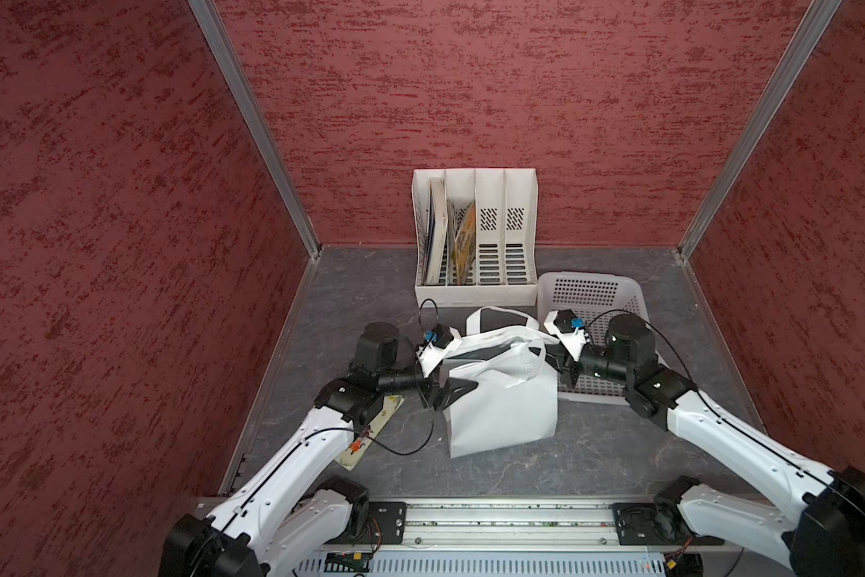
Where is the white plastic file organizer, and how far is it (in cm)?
(474, 229), 104.8 cm
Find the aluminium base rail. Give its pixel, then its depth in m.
(434, 527), 0.764 m
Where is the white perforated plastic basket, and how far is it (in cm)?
(594, 298), 105.8 cm
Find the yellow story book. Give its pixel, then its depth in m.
(462, 221), 0.969 m
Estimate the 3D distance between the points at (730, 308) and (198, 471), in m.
1.307
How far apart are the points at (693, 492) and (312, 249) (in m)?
1.170
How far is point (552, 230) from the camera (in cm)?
122.3
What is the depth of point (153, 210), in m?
0.663
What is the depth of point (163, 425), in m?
0.684
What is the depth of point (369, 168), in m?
1.053
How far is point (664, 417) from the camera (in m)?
0.570
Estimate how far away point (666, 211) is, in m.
1.169
